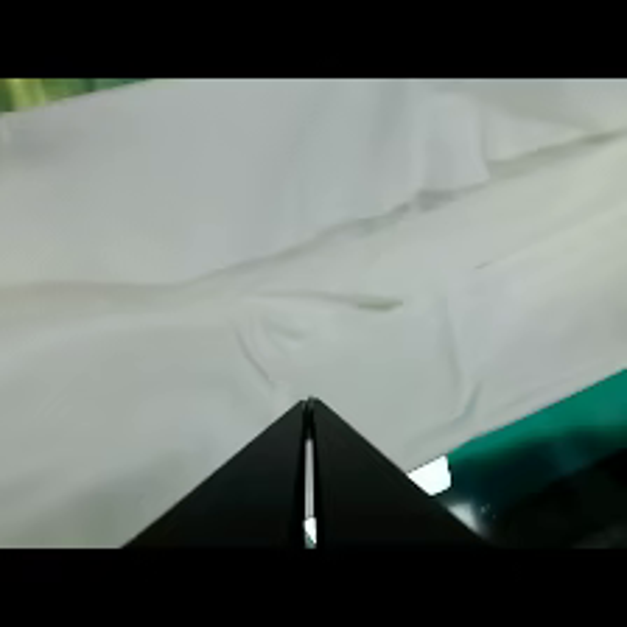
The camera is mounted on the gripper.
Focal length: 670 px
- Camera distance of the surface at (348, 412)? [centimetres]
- About 31.5 centimetres from the camera.
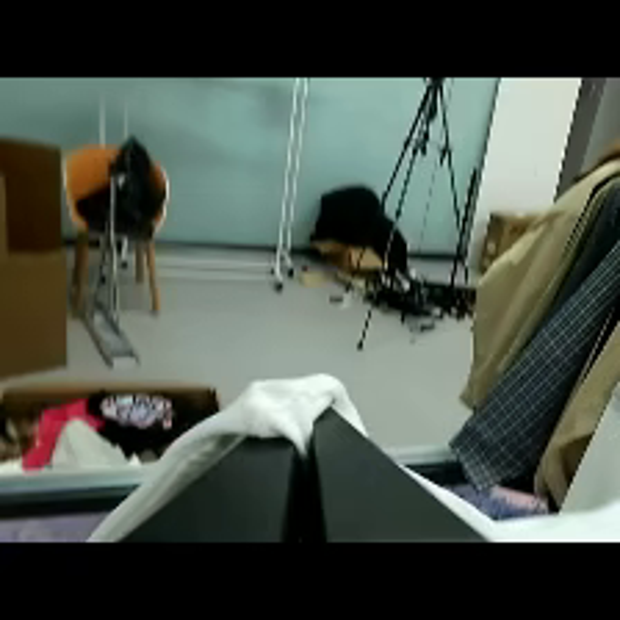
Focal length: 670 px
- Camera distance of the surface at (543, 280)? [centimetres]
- About 130.9 centimetres from the camera.
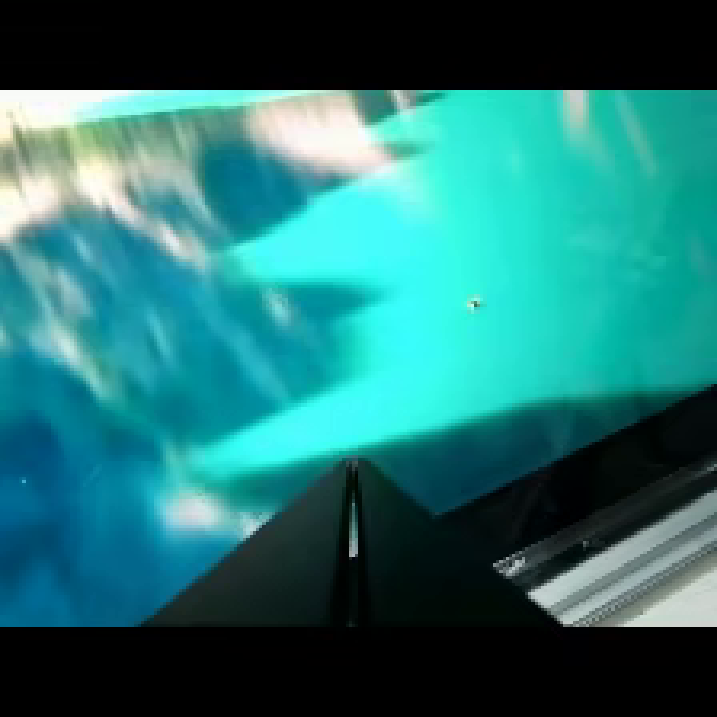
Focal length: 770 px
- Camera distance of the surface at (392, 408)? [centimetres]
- About 41.3 centimetres from the camera.
